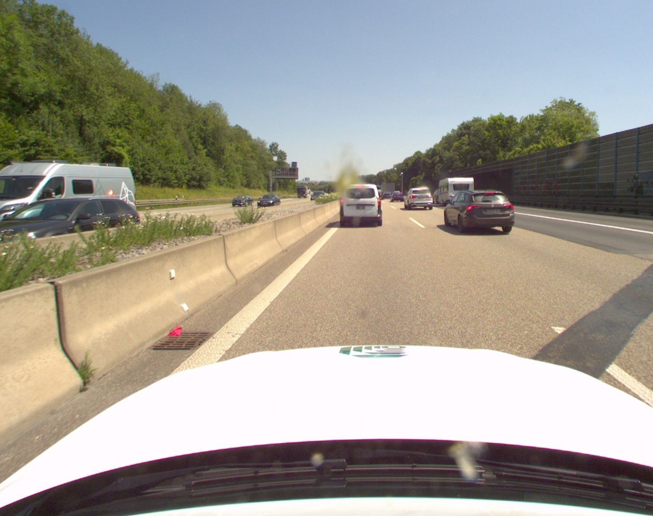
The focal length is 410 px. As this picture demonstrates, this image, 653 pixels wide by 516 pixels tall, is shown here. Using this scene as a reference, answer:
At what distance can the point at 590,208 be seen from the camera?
85.6ft

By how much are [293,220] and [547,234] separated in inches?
314

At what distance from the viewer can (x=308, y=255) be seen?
9.62 metres

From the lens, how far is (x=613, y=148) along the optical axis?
23.4 m

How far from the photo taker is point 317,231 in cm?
1484

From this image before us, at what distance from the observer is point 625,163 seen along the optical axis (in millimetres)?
22395

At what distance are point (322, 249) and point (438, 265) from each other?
354 centimetres

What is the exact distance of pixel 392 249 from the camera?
1003cm

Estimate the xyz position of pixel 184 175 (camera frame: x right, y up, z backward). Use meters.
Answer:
(-21.92, 12.95, -65.37)

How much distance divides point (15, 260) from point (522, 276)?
21.8ft

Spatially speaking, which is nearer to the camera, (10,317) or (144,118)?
(10,317)

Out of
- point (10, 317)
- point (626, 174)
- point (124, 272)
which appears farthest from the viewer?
point (626, 174)

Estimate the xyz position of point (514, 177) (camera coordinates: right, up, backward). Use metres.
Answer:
(20.03, 8.31, -40.82)

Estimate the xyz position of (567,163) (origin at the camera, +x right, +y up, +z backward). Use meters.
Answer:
(18.84, 7.16, -29.45)

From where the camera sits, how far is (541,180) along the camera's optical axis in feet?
112

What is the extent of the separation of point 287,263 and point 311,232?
6268 millimetres

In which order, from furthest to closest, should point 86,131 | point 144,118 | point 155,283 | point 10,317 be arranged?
point 144,118 > point 86,131 > point 155,283 > point 10,317

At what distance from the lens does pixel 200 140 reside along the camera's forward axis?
3063 inches

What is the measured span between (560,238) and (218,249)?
9587 millimetres

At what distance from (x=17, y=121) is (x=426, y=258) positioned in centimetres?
4015

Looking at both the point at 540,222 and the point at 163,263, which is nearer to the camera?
the point at 163,263

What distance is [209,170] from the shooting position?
72.8 m

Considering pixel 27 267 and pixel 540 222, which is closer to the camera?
pixel 27 267
